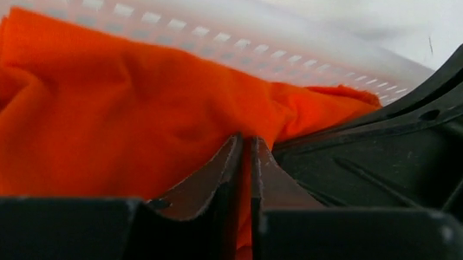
Robot, how far are your fingertips from the orange cloth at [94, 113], in millimetres?
Around 62 mm.
